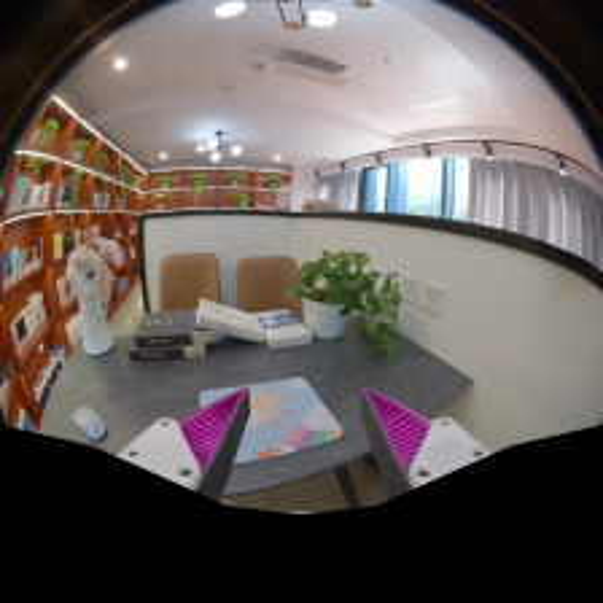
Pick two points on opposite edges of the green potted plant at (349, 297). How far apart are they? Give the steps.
Actual size ~ 31.4 cm
Opposite edges: (297, 285), (396, 308)
Apparent size = sqrt((396 - 297)**2 + (308 - 285)**2) = 102 px
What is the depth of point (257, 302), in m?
1.318
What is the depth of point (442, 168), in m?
2.094
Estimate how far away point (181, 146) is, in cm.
267.7
